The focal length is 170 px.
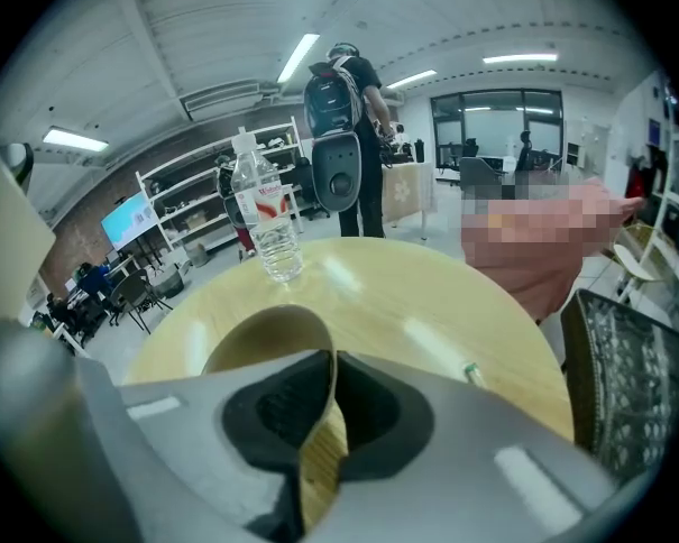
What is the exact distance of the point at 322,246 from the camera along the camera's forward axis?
14.03 inches

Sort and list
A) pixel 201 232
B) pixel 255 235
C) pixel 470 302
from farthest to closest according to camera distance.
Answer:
pixel 201 232
pixel 255 235
pixel 470 302

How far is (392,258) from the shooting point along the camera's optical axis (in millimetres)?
276

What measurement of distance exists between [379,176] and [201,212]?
300.3cm

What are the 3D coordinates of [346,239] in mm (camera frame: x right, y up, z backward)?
(15, 70, -364)

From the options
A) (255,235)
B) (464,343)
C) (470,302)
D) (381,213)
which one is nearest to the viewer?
(464,343)

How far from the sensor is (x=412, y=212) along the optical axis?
1401 mm

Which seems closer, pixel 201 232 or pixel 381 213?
pixel 381 213

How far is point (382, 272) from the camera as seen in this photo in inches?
9.99

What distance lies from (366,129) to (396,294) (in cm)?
103.1

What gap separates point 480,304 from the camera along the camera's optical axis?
167mm

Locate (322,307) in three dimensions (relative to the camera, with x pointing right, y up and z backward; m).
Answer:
(-0.022, -0.048, -0.217)

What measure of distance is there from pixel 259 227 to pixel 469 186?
227.2 cm

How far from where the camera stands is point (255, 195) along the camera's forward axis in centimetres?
19.2

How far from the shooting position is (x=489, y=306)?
0.529 feet

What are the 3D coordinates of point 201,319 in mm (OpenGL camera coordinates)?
(-237, -84, -236)

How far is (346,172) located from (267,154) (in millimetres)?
2645

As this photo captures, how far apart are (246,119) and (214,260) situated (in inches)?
114.61

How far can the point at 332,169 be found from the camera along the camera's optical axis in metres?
0.96

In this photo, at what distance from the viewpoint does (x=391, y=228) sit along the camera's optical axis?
2095 mm

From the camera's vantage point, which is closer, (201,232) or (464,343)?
(464,343)

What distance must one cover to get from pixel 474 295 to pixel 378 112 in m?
1.12

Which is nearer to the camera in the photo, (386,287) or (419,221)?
(386,287)
